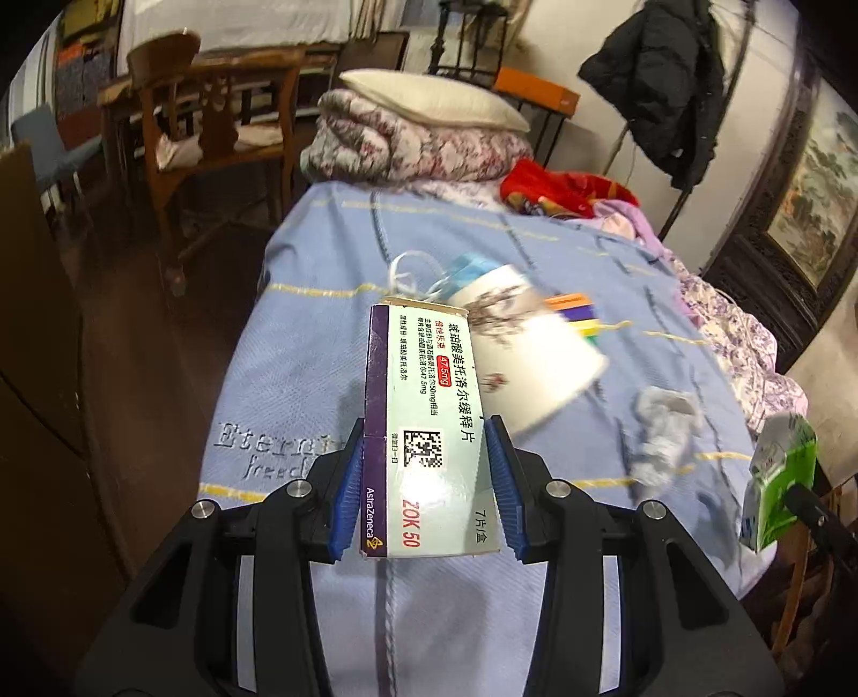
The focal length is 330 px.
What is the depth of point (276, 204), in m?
1.094
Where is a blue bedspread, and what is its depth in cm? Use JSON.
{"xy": [301, 386], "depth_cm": 18.6}
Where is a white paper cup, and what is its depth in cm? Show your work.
Location: (529, 357)
Opposite edges: (453, 295), (563, 405)
Size in pixels = √((563 − 453)² + (405 − 295)²) = 156 px
Real size ≈ 8.6 cm
Distance = focal length × real size ÷ size in pixels = 330 × 8.6 ÷ 156 = 18.2 cm
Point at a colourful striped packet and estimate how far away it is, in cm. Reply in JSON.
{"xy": [577, 314], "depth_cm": 22.0}
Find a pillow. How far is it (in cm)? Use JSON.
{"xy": [436, 100], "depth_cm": 81.1}
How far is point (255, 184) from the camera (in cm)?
133.6
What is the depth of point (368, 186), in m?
0.861
